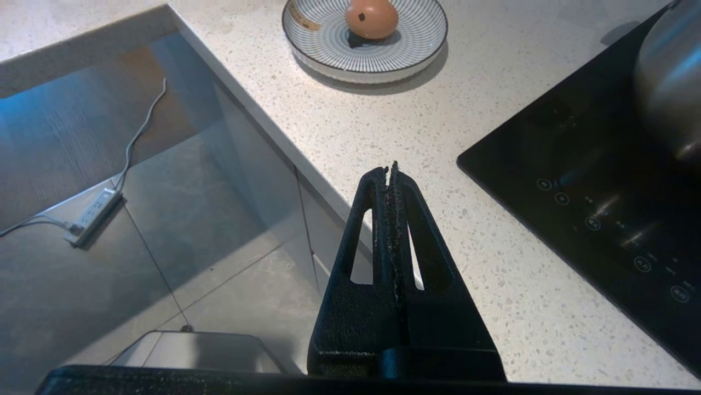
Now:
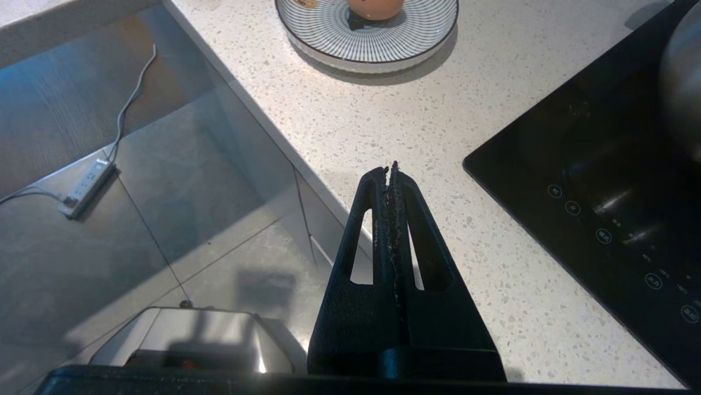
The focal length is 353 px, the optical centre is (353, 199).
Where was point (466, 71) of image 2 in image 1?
[457, 82]
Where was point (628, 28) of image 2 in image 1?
[604, 44]
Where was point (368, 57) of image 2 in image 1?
[366, 69]
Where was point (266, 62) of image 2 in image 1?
[273, 77]
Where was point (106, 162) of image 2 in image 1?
[113, 191]
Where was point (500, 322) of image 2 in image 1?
[498, 304]
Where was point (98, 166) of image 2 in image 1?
[106, 195]
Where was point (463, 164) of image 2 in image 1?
[457, 162]
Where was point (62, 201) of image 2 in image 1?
[68, 229]
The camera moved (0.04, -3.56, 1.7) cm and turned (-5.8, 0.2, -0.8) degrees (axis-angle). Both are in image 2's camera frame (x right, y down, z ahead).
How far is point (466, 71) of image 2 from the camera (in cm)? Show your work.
Match in image 1: (457, 82)
Lens distortion: small
Corrected for the turn = (457, 82) rotated by (5.8, -0.2, 0.8) degrees = (462, 43)
Disparity in y = 43 - 71 = -28 px
Pixels from centre = 43 - 199 = -156 px
Depth = (focal length * move down - pixels from centre * move ahead) / disparity = (353 * (-3.56) - (-156) * 1.7) / (-28) = (-1256.68 - (-265.2)) / (-28) = -991.48 / (-28) = 35.4 cm
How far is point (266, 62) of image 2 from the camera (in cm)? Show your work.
Match in image 1: (273, 77)
Lens distortion: small
Corrected for the turn = (273, 77) rotated by (5.8, -0.2, 0.8) degrees = (270, 34)
Disparity in y = 34 - 62 = -28 px
Pixels from centre = 34 - 199 = -165 px
Depth = (focal length * move down - pixels from centre * move ahead) / disparity = (353 * (-3.56) - (-165) * 1.7) / (-28) = (-1256.68 - (-280.5)) / (-28) = -976.18 / (-28) = 34.9 cm
